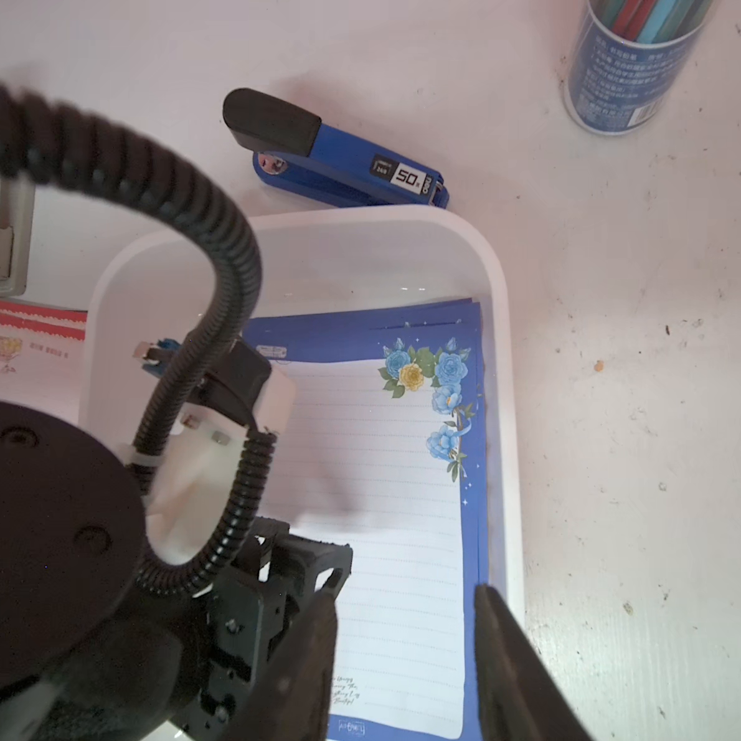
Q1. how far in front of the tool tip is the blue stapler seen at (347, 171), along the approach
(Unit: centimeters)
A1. 24 cm more.

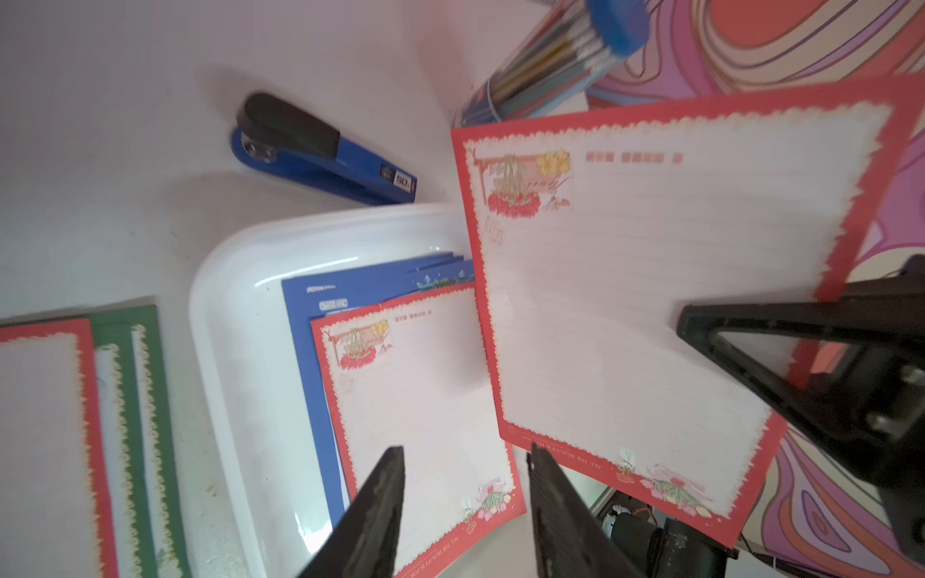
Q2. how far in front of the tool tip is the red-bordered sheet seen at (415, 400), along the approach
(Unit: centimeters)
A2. 17 cm more.

